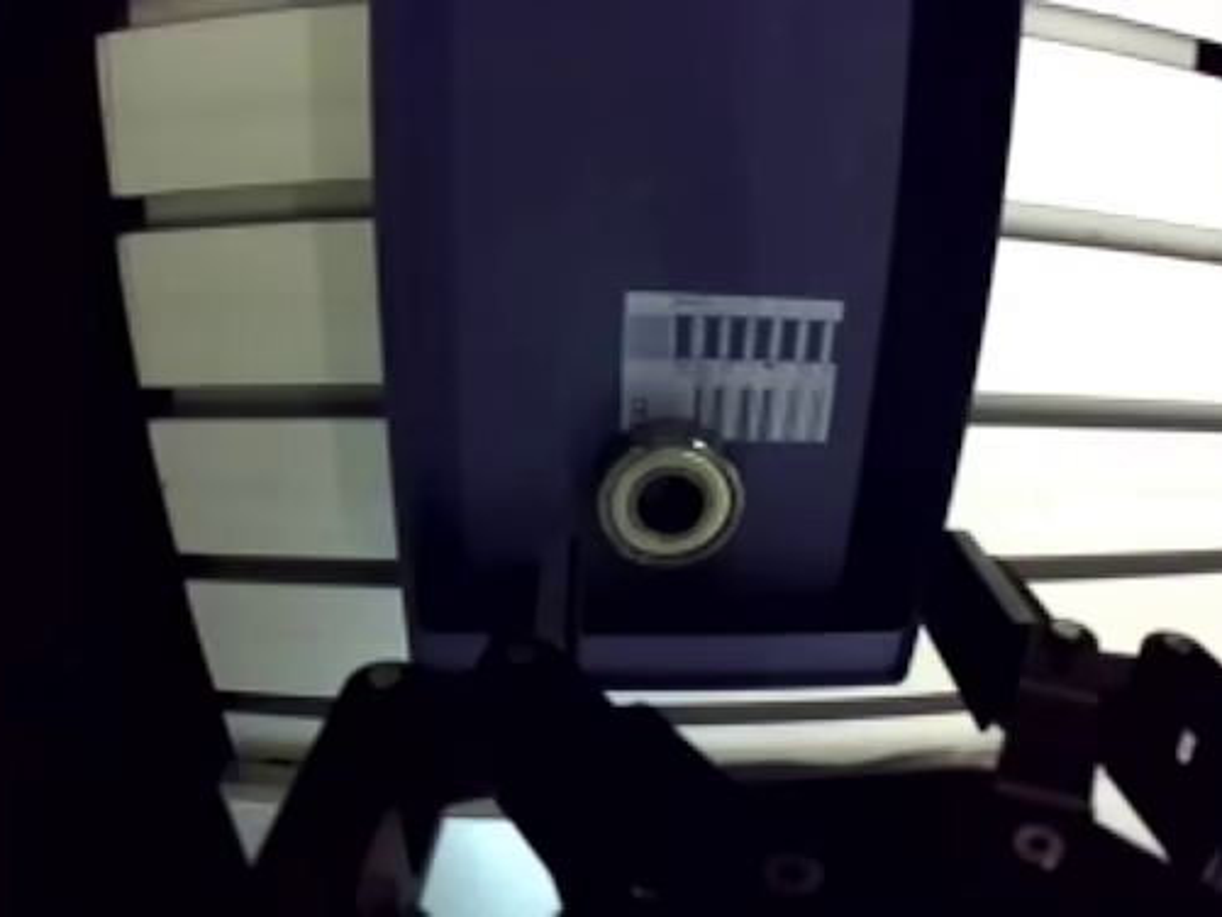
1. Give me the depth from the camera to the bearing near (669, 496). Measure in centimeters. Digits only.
22.3
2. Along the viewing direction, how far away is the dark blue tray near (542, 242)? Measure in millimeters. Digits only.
200
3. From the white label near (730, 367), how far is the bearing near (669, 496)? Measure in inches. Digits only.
1.3
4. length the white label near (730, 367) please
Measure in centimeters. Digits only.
5.0
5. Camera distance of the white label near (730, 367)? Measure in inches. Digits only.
8.4
